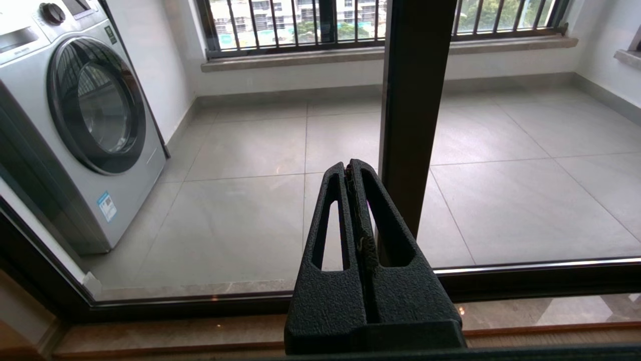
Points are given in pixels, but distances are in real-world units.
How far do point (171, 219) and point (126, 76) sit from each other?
66.5 cm

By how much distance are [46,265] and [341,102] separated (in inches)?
72.34

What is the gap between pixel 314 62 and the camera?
7.526 feet

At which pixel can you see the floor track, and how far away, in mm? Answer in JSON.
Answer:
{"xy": [526, 280], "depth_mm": 1062}

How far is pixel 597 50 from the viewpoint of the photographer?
7.245 feet

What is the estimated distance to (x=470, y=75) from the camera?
7.670 ft

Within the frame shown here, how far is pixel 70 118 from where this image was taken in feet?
3.523

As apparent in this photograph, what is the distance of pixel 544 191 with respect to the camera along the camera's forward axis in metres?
1.456

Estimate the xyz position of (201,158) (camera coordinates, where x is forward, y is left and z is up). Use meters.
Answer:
(1.869, 0.700, 0.126)

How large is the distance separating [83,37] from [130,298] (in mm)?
965

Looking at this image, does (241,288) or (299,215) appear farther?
(299,215)

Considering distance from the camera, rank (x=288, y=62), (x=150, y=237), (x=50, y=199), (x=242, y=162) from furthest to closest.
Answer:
1. (x=288, y=62)
2. (x=242, y=162)
3. (x=150, y=237)
4. (x=50, y=199)

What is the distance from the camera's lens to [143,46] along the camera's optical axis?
1.738 meters

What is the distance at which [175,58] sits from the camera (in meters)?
2.153

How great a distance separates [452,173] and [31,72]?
1.665 m

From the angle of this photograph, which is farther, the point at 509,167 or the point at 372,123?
the point at 372,123

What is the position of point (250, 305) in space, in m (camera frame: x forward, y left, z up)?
(1.038, 0.232, -0.404)

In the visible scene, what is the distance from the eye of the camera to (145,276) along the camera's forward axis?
122.6 cm
